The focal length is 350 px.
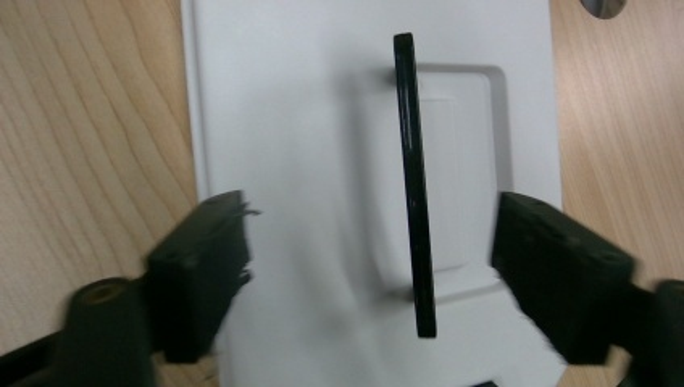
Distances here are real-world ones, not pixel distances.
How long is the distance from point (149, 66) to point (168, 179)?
0.049 m

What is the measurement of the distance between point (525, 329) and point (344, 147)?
0.495 feet

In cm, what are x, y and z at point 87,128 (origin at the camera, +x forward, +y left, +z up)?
(14.3, 10.4, 2.7)

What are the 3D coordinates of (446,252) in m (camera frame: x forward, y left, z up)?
(0.190, -0.057, -0.032)

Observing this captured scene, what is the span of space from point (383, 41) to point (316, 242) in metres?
0.107

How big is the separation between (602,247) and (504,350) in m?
0.161

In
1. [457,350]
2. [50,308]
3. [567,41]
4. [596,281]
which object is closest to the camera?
[596,281]

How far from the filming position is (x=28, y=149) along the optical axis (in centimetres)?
13.7

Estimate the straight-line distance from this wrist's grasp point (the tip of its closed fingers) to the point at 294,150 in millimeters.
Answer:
67

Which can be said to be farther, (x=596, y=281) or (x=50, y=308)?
(x=50, y=308)

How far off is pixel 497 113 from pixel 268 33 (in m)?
0.133

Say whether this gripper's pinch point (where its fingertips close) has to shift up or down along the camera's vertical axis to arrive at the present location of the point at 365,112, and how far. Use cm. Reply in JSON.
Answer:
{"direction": "up", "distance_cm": 4.7}

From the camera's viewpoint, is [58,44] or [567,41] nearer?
[58,44]

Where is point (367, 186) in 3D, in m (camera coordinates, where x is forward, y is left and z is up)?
(0.176, -0.013, 0.003)

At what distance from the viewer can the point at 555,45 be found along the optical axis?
0.708ft

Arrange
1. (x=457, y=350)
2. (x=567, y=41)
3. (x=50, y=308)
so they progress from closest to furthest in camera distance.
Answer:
1. (x=50, y=308)
2. (x=457, y=350)
3. (x=567, y=41)

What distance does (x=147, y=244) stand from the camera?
150 millimetres

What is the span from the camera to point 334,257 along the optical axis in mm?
172

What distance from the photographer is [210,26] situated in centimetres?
15.4

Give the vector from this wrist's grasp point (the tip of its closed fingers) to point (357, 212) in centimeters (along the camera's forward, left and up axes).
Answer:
(6.3, 0.1, -0.3)

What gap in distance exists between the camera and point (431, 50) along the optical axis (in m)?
0.185

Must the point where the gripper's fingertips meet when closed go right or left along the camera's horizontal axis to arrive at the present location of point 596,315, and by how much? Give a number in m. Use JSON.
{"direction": "right", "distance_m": 0.040}

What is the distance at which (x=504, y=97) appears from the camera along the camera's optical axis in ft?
0.656

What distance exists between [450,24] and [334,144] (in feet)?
0.306

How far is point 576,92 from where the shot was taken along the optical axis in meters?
0.221

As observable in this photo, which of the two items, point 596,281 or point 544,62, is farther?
point 544,62

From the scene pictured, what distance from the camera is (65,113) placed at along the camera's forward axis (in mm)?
141
